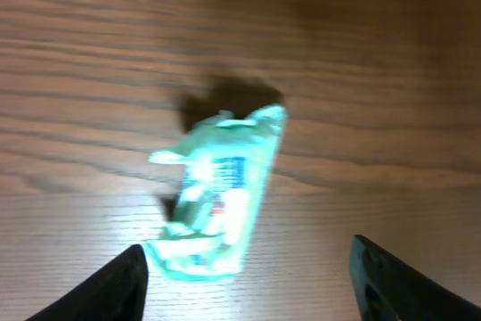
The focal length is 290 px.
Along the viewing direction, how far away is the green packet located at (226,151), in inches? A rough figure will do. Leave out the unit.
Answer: 6
